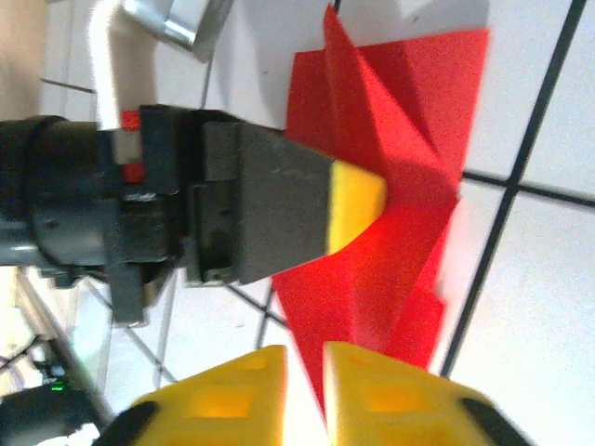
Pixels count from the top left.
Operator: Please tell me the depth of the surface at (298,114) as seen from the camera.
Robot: 19.2 cm
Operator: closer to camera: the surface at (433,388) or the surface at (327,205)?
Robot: The surface at (433,388)
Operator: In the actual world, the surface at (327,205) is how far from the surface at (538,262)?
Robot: 7.4 cm
